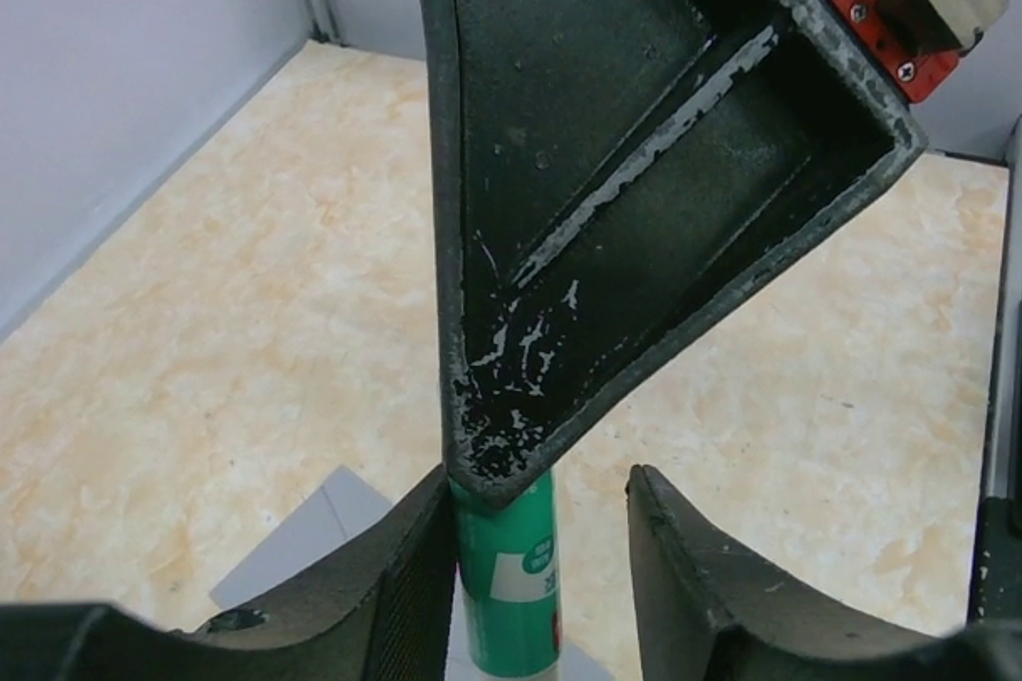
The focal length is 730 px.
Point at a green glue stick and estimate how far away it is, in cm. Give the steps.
Location: (505, 537)
Endpoints: (466, 604), (558, 597)
Apparent size = √((558 - 466)² + (604 - 597)²) = 92 px
Physical size ≈ 1.7 cm
Depth = focal length · physical size / apparent size = 730 · 1.7 / 92 = 13.5 cm
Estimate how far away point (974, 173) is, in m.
0.604
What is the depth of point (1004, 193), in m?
0.588
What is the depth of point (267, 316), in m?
0.564
